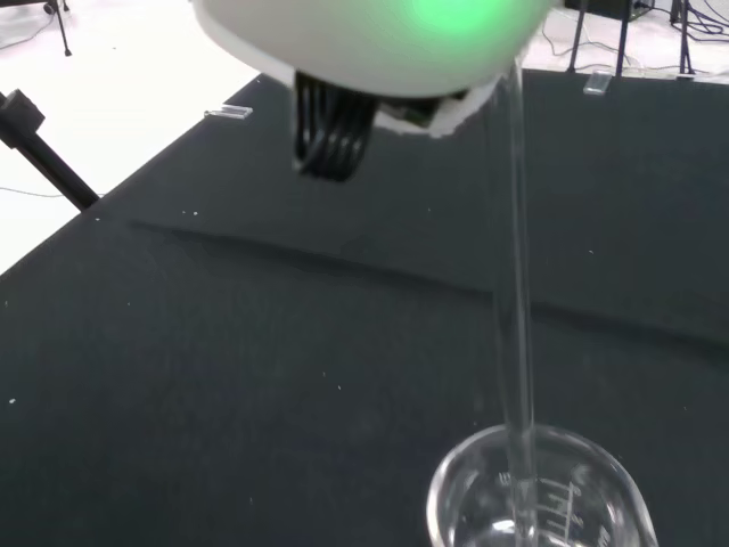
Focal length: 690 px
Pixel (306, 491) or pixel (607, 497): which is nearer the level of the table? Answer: Pixel (306, 491) is lower.
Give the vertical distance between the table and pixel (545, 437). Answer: It's 9.3cm up.
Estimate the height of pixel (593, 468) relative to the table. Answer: It's 9.0cm up.
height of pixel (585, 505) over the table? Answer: Its height is 6.8cm.
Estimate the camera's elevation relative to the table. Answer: It's 29.6cm up.
